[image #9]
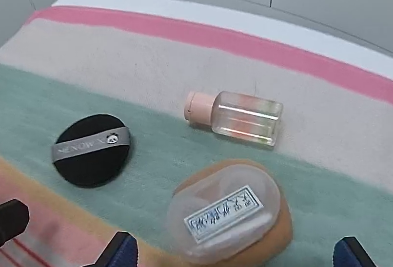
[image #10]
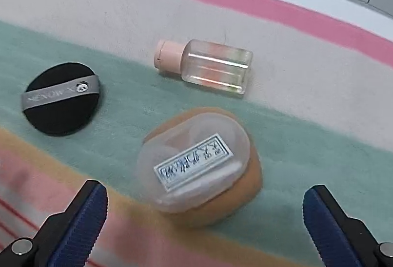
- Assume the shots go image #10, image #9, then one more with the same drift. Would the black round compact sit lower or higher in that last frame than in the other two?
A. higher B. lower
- B
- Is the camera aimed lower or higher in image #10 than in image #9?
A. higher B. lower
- B
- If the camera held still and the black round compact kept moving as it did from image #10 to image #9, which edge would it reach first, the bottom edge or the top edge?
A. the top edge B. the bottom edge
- B
